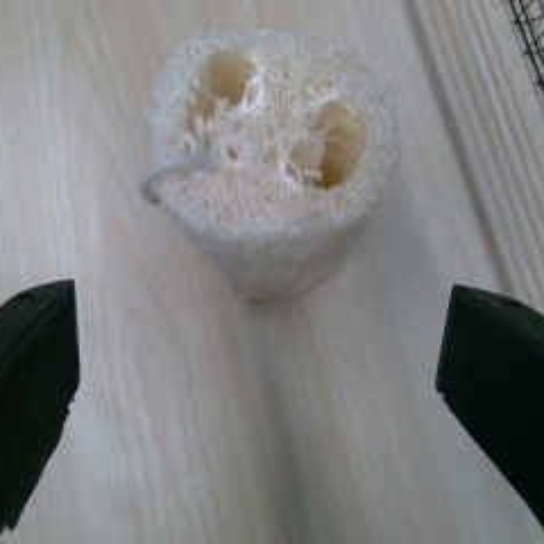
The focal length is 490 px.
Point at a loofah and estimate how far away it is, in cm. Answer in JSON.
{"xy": [270, 159], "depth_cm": 11.0}
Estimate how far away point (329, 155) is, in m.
0.114
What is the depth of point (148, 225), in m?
0.197
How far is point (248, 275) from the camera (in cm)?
14.1
